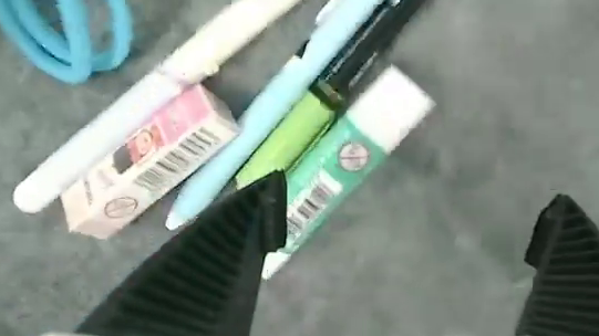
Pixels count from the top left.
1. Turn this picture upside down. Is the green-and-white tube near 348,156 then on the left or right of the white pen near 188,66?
Left
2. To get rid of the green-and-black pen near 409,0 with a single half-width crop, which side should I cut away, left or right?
Right
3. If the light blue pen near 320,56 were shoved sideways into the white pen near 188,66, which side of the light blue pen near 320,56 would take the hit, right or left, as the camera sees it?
Left
